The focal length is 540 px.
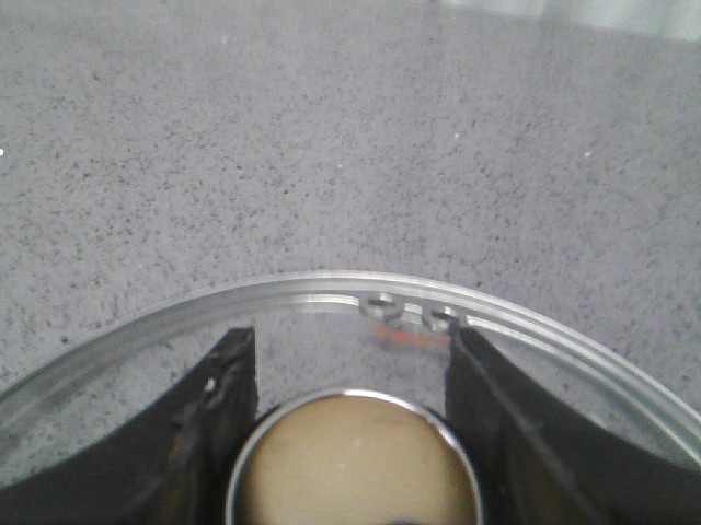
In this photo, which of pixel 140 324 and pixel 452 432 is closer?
pixel 452 432

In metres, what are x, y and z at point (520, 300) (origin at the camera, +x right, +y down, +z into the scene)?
(0.074, 0.026, 0.235)

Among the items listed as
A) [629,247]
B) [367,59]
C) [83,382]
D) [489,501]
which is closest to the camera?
[489,501]

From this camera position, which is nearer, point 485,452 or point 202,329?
point 485,452

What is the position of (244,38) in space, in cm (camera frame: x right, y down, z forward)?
(-8.3, -15.8, 42.4)

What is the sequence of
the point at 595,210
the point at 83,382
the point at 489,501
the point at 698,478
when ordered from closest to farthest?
the point at 698,478 < the point at 489,501 < the point at 83,382 < the point at 595,210

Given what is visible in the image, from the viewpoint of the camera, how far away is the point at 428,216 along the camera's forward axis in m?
0.272

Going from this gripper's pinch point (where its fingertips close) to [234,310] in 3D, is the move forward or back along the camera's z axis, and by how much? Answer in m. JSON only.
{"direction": "forward", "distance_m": 0.102}

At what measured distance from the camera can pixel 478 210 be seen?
10.93 inches

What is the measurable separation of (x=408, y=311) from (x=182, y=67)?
26.0cm

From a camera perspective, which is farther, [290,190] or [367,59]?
[367,59]

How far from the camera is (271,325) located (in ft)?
0.709

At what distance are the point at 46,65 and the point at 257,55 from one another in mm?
143

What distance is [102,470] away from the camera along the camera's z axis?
6.1 centimetres

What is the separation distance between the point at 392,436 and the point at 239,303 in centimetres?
14.5

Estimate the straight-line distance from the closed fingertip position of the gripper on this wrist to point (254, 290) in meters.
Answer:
0.115

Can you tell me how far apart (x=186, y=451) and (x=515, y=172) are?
27.2 cm

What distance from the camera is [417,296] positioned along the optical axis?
8.82 inches

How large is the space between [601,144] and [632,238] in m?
0.088

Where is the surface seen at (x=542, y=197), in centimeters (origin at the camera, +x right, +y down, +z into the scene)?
(10.2, -2.3, 28.9)

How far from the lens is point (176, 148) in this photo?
0.997ft

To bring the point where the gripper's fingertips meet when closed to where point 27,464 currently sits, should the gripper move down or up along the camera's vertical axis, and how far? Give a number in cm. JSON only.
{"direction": "down", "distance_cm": 3.7}

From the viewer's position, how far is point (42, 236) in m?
0.246

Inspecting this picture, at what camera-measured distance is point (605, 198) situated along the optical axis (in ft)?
0.958

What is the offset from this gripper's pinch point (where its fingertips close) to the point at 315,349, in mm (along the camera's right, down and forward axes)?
(-13, 9, 94)

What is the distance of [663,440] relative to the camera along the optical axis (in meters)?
0.187
